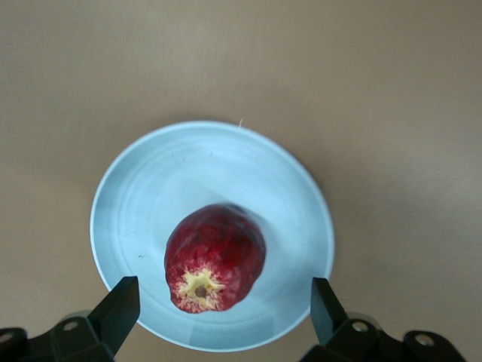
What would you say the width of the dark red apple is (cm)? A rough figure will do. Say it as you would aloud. Seven centimetres
